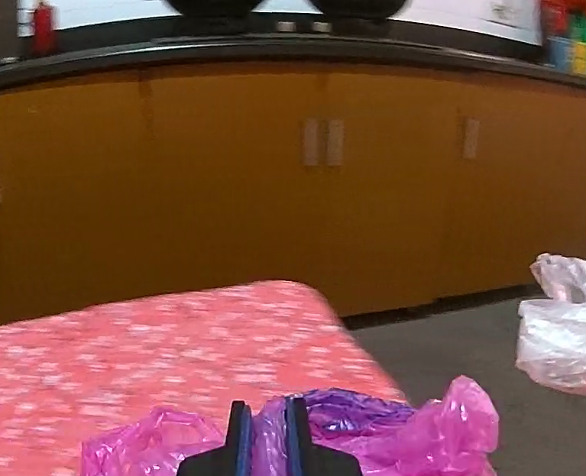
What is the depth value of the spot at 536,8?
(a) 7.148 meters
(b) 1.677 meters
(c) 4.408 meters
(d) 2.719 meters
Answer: b
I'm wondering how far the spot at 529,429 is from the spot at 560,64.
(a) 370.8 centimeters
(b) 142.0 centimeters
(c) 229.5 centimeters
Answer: b
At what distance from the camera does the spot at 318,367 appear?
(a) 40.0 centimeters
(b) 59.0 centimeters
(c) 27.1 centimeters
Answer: a
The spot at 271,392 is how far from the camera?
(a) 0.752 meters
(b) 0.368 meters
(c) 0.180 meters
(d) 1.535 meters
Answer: b
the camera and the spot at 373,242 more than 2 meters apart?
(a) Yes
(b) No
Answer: b
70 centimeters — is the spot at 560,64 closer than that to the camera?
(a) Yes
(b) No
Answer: b
